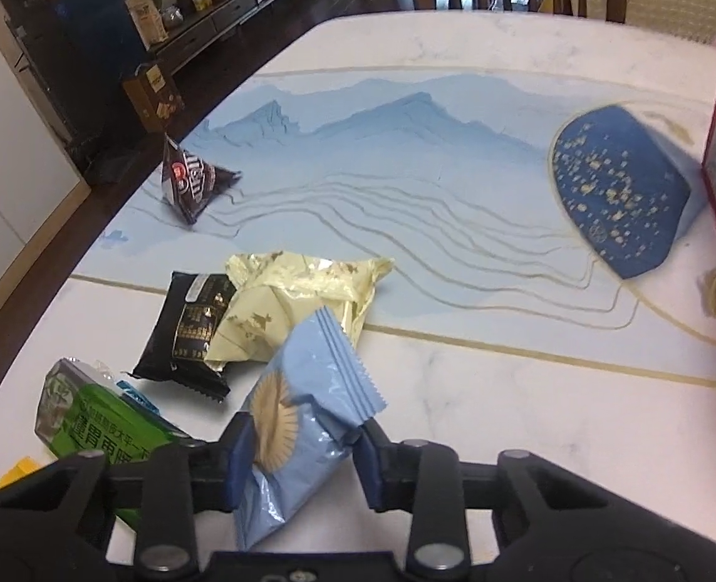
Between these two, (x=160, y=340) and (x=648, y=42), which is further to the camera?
(x=648, y=42)

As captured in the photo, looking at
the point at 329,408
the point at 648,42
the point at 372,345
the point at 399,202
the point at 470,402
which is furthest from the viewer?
the point at 648,42

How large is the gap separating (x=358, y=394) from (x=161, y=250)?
21.2 cm

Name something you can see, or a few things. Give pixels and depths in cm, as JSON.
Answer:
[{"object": "light blue packet", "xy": [308, 421], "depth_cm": 13.2}]

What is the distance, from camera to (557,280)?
8.75 inches

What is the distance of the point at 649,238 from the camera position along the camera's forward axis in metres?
0.23

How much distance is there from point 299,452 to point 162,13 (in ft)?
9.49

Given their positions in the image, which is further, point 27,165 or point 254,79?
point 27,165

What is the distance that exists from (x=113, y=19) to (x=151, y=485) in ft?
7.84

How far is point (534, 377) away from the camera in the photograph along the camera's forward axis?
192 mm

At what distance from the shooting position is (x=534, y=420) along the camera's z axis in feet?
0.59

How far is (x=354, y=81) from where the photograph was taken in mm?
400

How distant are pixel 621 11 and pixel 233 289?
0.91 metres

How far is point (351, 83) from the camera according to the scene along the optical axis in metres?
0.40

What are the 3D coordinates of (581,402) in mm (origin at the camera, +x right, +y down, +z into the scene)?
(96, 46, 180)

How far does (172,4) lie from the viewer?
2.41 meters

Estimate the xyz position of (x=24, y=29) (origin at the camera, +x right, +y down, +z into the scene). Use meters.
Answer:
(-1.468, -1.241, 1.480)

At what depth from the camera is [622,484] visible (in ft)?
0.50
